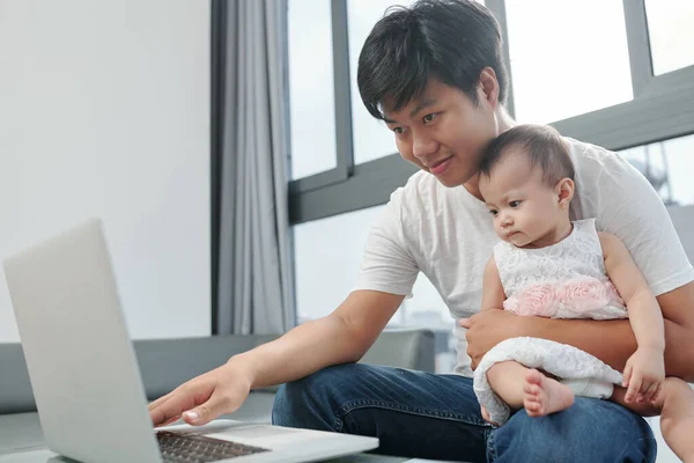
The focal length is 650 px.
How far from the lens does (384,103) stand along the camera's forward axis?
3.91ft

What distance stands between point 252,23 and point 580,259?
8.18ft

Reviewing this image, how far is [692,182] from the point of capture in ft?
5.78

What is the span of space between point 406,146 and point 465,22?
248 millimetres

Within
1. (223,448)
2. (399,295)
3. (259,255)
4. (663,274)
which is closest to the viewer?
(223,448)

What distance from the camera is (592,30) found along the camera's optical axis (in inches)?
79.5

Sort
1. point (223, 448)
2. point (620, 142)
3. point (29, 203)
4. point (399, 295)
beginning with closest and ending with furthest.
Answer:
point (223, 448) < point (399, 295) < point (620, 142) < point (29, 203)

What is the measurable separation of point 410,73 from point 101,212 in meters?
1.94

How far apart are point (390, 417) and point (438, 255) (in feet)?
1.10

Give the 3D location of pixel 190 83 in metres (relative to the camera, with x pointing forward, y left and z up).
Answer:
(3.09, 0.74, 0.70)

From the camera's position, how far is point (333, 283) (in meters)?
2.89

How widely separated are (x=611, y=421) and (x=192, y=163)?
98.3 inches

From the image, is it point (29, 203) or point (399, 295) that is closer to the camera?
point (399, 295)

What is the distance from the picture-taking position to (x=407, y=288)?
4.36 ft

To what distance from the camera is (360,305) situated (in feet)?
4.21

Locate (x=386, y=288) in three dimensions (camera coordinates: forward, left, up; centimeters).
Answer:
(130, -8, -11)

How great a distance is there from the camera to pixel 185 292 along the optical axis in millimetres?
2961

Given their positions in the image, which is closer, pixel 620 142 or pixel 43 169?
pixel 620 142

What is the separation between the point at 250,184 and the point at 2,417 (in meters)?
1.46

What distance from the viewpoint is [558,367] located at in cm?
94

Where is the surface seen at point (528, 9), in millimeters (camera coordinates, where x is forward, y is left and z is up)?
(2213, -616, 753)

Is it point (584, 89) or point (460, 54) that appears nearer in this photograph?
point (460, 54)

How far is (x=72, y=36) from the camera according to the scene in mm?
2705
